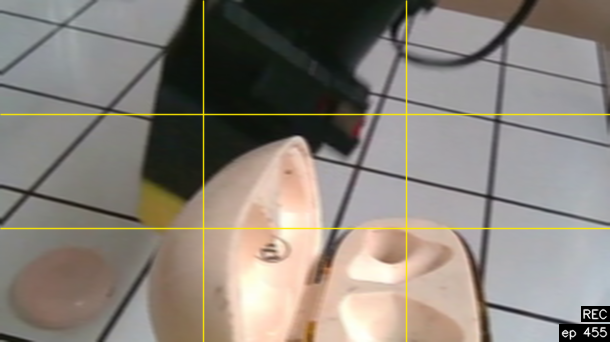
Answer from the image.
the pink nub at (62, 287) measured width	2.1 in
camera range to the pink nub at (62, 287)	13.5 in
